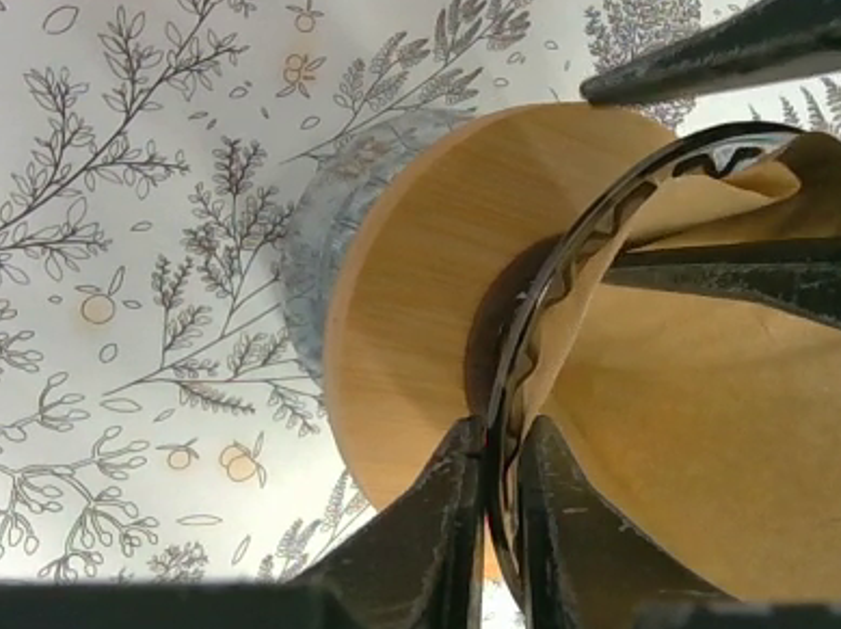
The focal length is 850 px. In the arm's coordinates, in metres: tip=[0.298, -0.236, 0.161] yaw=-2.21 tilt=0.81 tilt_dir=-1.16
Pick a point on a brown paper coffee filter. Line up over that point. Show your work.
Brown paper coffee filter: at (764, 439)
Spot straight below the gripper: (424, 393)
Gap right in the image ~ 0.080 m
Gap up in the image ~ -0.018 m
Image right, in the arm's axes = (cos(yaw), sin(yaw)) = (cos(-2.21), sin(-2.21)) = (-0.597, -0.803)
Image up, in the arm's axes = (-sin(yaw), cos(yaw)) = (0.803, -0.597)
Move = gap right * image right + gap up * image up = 0.080 * (-0.597, -0.803) + (-0.018) * (0.803, -0.597) = (-0.062, -0.053) m
New position = tip + move = (0.298, -0.236) + (-0.062, -0.053) = (0.236, -0.289) m
Length of the move = sqrt((-0.062)**2 + (-0.053)**2) = 0.082 m
Lined up already (within 0.02 m)? 0.082 >= 0.02, so no
